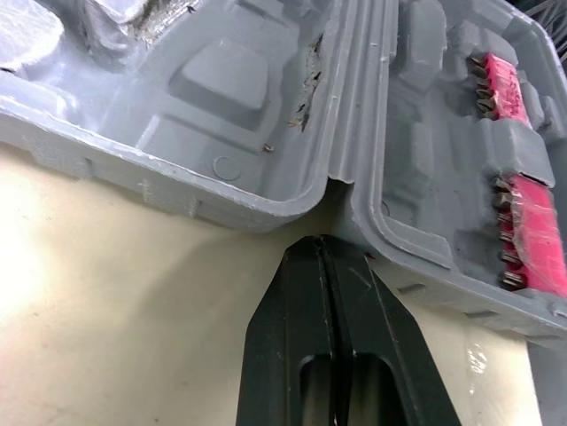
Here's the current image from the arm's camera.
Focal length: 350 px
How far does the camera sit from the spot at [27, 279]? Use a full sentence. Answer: The distance between the lens and the spot at [27, 279] is 7 cm.
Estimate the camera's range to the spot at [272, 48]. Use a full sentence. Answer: The spot at [272, 48] has a depth from the camera of 12 cm.
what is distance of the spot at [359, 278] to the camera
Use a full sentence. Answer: The estimated depth of the spot at [359, 278] from the camera is 7 cm.
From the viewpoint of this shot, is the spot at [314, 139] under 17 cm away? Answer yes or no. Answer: Yes
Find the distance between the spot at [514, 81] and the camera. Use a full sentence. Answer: Along the camera's viewing axis, the spot at [514, 81] is 16 cm out.
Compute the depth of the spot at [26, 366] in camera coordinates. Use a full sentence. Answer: From the lens, the spot at [26, 366] is about 7 cm away.
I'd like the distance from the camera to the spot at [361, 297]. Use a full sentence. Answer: From the lens, the spot at [361, 297] is about 7 cm away.
